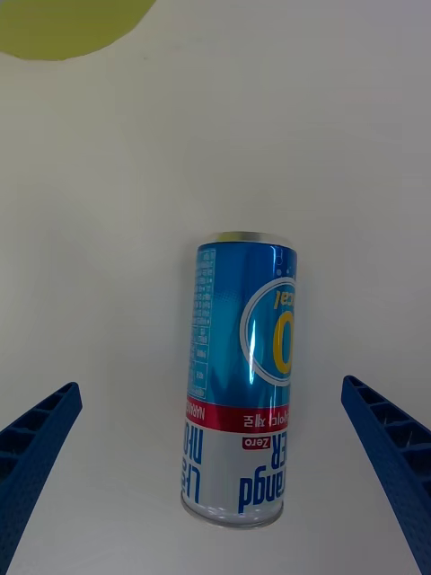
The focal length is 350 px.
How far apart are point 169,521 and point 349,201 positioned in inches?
8.42

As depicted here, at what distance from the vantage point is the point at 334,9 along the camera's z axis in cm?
22.6

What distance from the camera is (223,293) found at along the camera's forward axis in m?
0.165

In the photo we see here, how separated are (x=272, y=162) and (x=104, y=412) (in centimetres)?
18.0

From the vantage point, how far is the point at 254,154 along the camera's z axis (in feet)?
0.713

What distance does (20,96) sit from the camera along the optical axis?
0.219 m

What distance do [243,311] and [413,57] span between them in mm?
203

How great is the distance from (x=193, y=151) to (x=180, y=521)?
0.712 ft

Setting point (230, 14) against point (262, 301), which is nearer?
point (262, 301)

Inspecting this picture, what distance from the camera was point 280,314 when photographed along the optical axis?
16.6cm

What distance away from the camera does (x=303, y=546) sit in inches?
7.73

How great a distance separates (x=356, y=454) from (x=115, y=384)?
0.144 m

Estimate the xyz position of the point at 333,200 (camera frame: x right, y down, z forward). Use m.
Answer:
(0.073, -0.054, 0.214)

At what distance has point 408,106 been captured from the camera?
0.220m

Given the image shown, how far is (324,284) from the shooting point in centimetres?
20.9

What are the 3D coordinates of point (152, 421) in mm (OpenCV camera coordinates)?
(-36, 76, 202)

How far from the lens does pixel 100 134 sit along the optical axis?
218 millimetres

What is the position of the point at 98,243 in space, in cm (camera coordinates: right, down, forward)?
(-7.0, -2.8, 21.2)

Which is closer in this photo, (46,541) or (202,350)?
(202,350)

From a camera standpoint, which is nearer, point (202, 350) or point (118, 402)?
point (202, 350)

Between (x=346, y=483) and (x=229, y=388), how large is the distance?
0.102 m
